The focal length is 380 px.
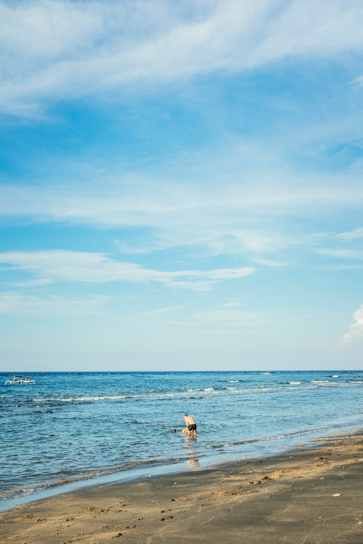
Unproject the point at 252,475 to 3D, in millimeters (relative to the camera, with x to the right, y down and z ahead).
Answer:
(2073, 5944, 11203)

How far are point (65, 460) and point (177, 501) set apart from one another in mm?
7514

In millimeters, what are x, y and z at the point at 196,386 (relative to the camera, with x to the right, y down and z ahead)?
(3077, 23029, 77312)

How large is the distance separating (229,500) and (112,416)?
21484 millimetres

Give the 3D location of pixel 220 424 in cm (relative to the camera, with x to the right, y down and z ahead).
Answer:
(241, 936, 2348)

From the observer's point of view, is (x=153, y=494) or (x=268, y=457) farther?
(x=268, y=457)

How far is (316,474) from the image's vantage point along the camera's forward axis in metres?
10.2

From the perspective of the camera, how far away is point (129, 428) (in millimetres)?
22094

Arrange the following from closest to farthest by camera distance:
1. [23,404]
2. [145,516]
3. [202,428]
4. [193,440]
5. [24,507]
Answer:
[145,516], [24,507], [193,440], [202,428], [23,404]

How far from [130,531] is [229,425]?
17.2 meters

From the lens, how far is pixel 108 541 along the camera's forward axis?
6582 mm

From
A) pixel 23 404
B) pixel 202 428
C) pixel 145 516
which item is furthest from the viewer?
pixel 23 404

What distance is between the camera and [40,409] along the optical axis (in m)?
33.5

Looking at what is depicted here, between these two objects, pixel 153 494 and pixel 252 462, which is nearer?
pixel 153 494

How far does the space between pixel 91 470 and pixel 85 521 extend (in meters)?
5.67

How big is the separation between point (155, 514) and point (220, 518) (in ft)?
5.43

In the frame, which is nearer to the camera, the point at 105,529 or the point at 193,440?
the point at 105,529

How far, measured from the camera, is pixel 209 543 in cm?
599

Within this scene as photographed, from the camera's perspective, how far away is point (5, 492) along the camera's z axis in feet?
36.1

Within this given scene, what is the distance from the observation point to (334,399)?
40.8 m

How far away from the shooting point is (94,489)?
431 inches

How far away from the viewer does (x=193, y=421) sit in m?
19.6

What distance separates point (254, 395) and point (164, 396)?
37.5 ft
